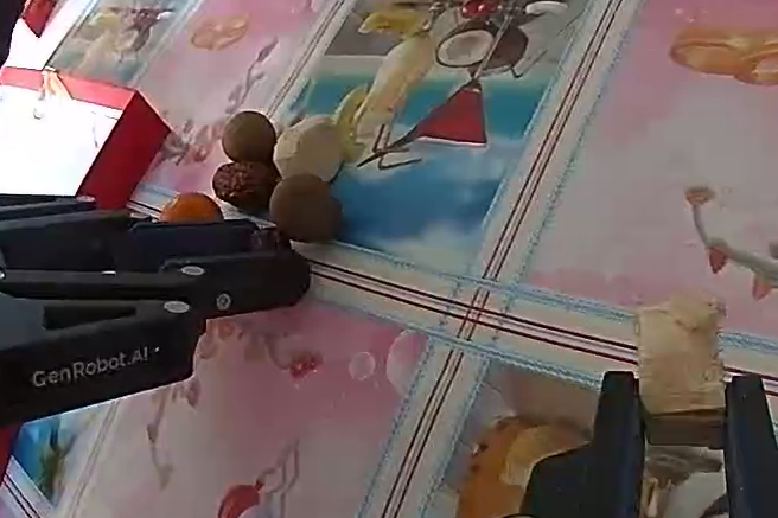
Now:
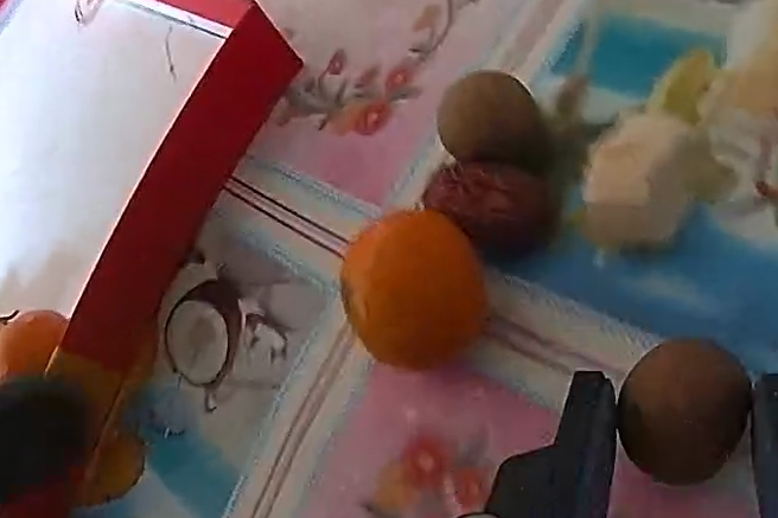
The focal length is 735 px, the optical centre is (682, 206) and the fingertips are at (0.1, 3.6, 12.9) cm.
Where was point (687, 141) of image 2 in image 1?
[324, 126]
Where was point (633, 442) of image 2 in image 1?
[247, 281]
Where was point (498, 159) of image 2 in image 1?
[248, 158]
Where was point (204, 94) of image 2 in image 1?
[108, 149]
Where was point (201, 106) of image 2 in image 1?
[106, 156]
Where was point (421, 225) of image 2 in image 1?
[200, 188]
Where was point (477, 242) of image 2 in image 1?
[229, 202]
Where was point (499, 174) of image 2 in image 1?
[245, 165]
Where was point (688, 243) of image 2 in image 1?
[336, 184]
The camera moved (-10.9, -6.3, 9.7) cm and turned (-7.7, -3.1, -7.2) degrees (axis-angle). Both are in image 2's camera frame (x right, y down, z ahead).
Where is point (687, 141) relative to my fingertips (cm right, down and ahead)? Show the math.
Same point in image 1: (324, 126)
Lens distortion: too large to triangulate
Depth by eye: about 14.2 cm
Right of the camera = (x - centre x) * depth / focal length = (687 - 682) * 14.2 / 735 = 0.1 cm
Down from the camera = (y - centre y) * depth / focal length = (141 - 206) * 14.2 / 735 = -1.3 cm
From the fingertips = (right, down, depth) - fingertips = (0.1, -1.3, 14.2) - (0.1, 3.6, 12.9) = (0.0, -4.9, 1.3) cm
Is that point where the fingertips would close? no
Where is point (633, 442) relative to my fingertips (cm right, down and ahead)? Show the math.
Same point in image 1: (247, 281)
Lens distortion: large, but it mostly cancels out here
Without the rotation = (247, 281) rotated by (7.7, 3.1, 7.2) degrees = (299, 130)
Parallax in x = 299 - 633 = -334 px
Pixels from centre = 299 - 682 = -383 px
Depth = (focal length * move right - pixels from centre * move ahead) / parallax = (735 * (-10.9) - (-383) * 9.7) / (-334) = (-8011.5 - (-3715.1)) / (-334) = -4296.4 / (-334) = 12.9 cm
Right of the camera: about -0.9 cm
Down from the camera: about 4.3 cm
From the fingertips = (right, down, depth) - fingertips = (-0.9, 4.3, 12.9) - (0.1, 3.6, 12.9) = (-1.0, 0.7, 0.0) cm
Is that point where the fingertips would close? yes
